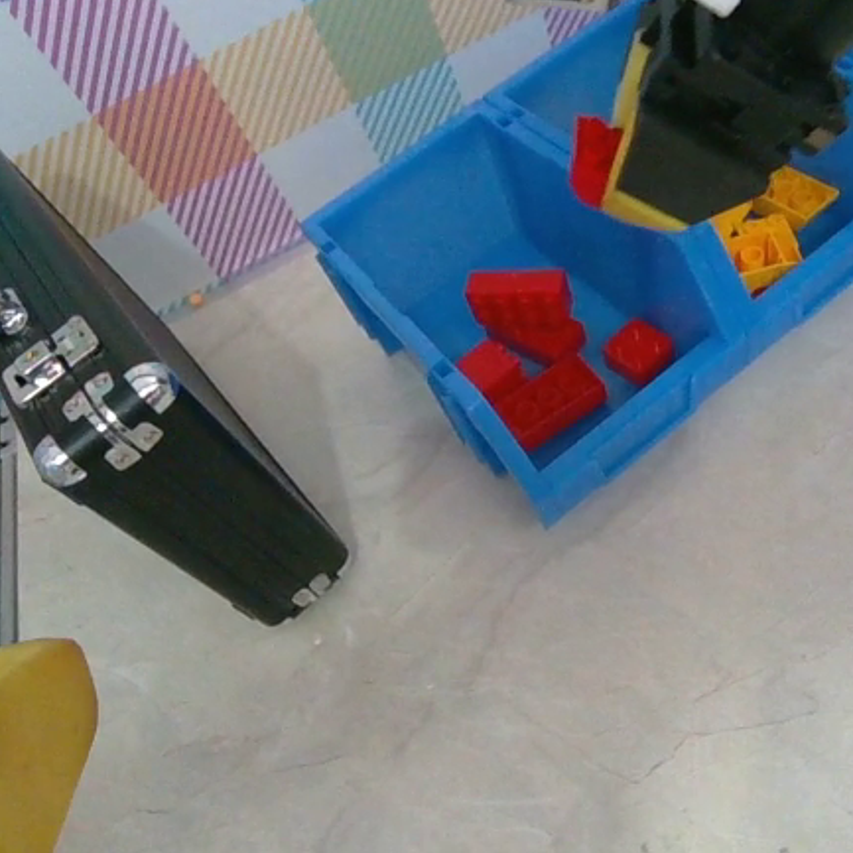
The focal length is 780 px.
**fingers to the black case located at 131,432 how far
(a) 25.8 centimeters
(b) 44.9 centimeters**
(a) 25.8 centimeters

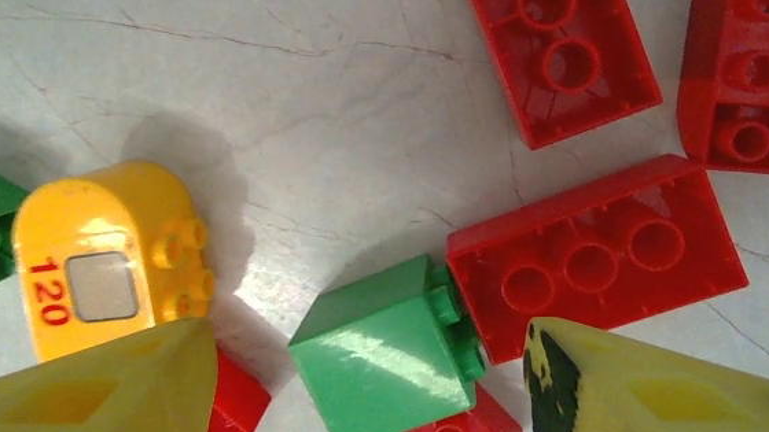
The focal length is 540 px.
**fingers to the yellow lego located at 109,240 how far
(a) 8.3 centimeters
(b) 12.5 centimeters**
(a) 8.3 centimeters

